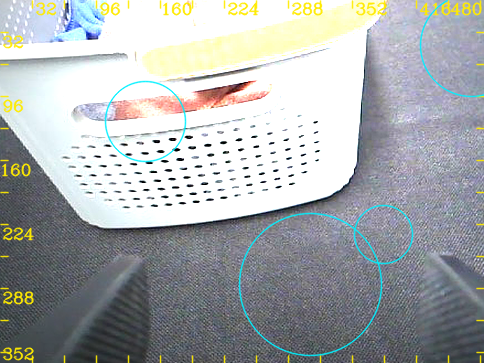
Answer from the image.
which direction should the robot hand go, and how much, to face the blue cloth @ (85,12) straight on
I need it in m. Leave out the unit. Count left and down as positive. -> 0.170, -0.014
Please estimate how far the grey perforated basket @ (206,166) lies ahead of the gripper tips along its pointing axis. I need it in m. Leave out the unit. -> 0.242
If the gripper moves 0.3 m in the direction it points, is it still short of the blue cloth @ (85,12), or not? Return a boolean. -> true
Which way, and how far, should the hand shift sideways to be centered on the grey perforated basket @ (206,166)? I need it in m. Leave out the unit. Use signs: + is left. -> 0.047
